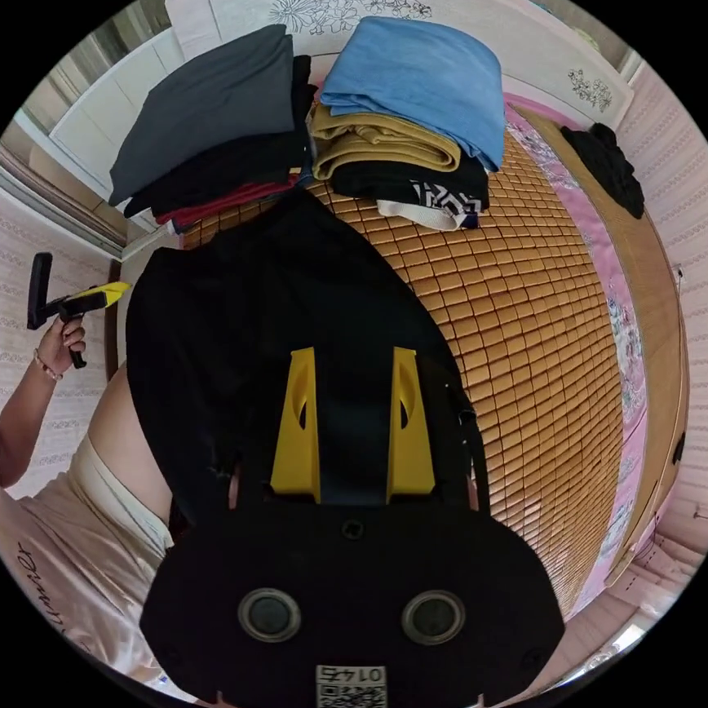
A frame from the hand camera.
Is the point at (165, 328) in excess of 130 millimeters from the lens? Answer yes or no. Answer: yes
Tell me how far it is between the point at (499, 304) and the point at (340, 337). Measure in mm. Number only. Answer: 240
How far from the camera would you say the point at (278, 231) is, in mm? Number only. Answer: 274
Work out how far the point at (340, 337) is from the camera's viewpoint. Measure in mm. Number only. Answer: 256
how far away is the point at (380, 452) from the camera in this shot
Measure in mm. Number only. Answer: 245
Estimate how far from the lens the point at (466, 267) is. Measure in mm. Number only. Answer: 299
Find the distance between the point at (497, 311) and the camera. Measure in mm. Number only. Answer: 295
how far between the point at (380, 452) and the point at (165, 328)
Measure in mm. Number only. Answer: 319
